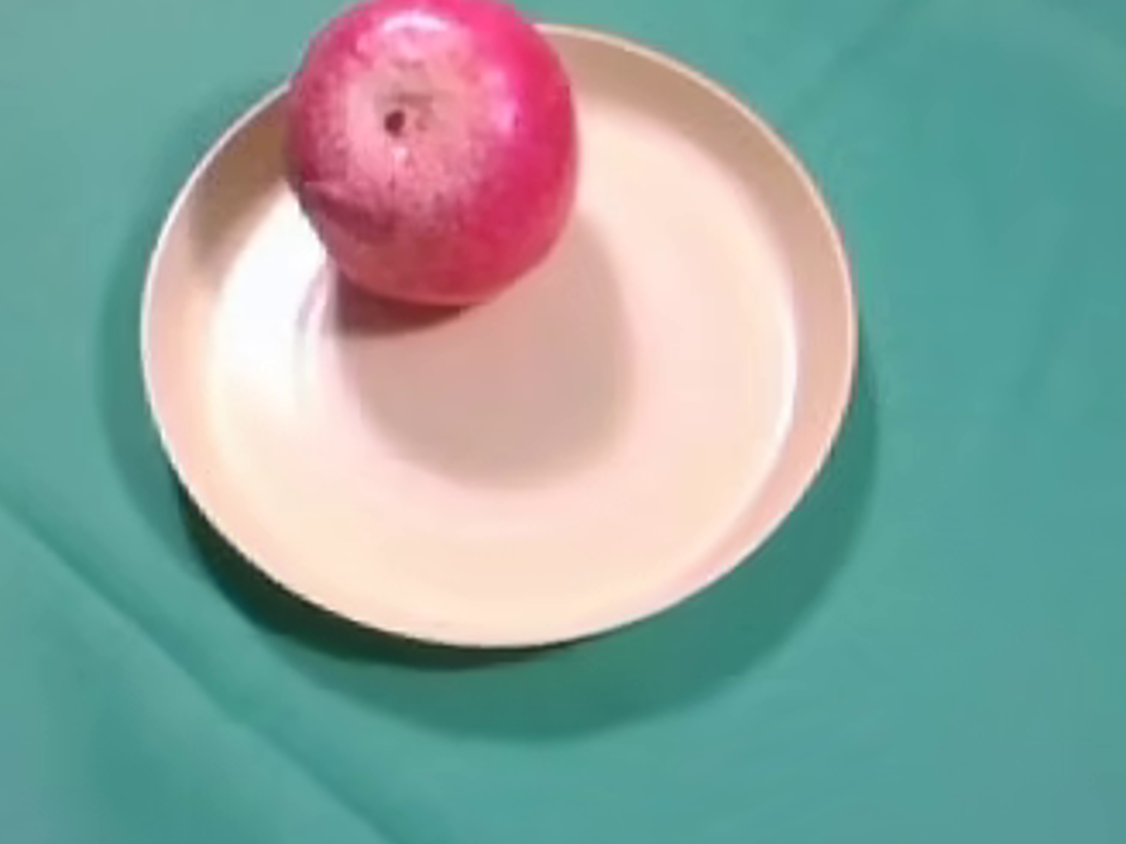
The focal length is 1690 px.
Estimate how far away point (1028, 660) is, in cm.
42.4
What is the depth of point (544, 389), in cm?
45.1
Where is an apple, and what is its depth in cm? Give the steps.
Pixel: (437, 138)
Edges: (290, 157), (577, 133)
Size in the image = sqrt((577 - 290)^2 + (157 - 133)^2) = 288 px
Physical size: about 7.0 cm
Depth = focal length * physical size / size in the image = 1690 * 7.0 / 288 = 41.1 cm
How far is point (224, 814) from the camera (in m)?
0.416
